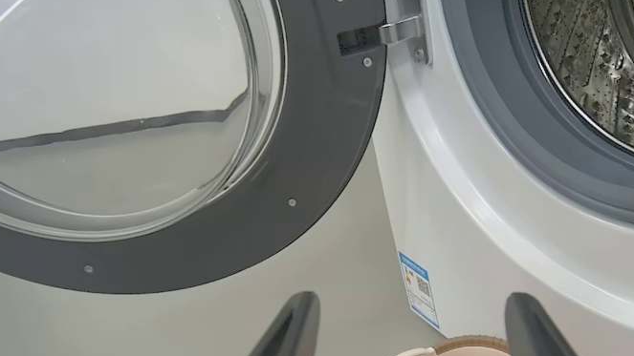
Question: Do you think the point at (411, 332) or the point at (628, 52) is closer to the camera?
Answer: That's the point at (628, 52).

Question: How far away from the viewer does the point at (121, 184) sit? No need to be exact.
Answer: Its depth is about 0.41 m.

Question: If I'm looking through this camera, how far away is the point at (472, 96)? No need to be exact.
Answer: Roughly 0.38 m.

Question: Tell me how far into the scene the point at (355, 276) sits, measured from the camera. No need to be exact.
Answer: Roughly 0.75 m from the viewpoint.

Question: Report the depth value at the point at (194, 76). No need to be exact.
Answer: The point at (194, 76) sits about 0.38 m away.

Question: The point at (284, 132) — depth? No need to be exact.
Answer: The point at (284, 132) sits about 0.42 m away.

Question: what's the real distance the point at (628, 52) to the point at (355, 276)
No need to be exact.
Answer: Around 0.49 m.

